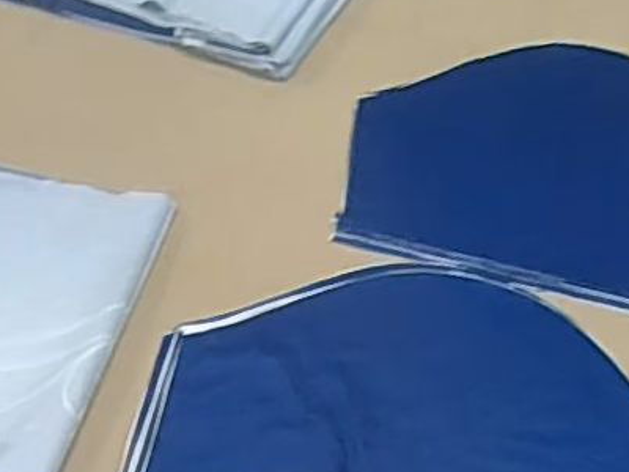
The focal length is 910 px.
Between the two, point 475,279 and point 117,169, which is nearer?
point 475,279

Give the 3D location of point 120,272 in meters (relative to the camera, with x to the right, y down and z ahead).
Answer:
(-0.165, 0.031, 0.763)

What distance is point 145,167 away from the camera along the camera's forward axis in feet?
2.862

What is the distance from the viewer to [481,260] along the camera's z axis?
2.598 ft

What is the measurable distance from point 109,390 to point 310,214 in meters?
0.241

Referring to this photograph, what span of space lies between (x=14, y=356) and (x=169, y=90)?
0.336 metres

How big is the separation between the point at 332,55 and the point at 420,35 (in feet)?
0.316

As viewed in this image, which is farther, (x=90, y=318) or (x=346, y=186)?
(x=346, y=186)

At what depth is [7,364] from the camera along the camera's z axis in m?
0.718

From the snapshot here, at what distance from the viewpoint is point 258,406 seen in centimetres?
68.7

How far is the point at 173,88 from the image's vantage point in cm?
93.4

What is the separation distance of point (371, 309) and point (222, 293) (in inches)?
5.08

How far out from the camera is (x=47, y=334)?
73.5 centimetres

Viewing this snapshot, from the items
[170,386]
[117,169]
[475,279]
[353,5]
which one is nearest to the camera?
[170,386]

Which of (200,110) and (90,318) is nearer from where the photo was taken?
(90,318)

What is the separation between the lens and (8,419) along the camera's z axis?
2.243 feet

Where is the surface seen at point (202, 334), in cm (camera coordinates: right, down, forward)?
(-9.2, 8.0, 73.7)

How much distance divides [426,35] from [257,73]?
0.183m

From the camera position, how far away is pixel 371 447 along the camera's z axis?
0.675 meters

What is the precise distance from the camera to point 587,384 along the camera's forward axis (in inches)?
27.83

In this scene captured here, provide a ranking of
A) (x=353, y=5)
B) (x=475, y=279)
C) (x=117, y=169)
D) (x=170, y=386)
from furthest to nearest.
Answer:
(x=353, y=5)
(x=117, y=169)
(x=475, y=279)
(x=170, y=386)

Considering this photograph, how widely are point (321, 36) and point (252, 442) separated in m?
0.469

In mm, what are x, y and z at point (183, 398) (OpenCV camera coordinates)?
(-102, 125, 691)
